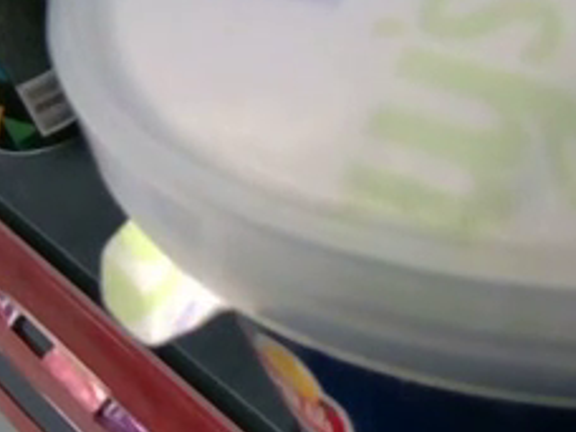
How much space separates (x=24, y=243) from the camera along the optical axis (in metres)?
0.477

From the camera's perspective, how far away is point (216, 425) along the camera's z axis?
36.2cm

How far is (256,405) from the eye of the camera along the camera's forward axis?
35.7 cm

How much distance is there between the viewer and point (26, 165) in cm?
52.3

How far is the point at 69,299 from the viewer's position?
0.443 metres

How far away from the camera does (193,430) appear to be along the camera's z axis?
1.226 feet
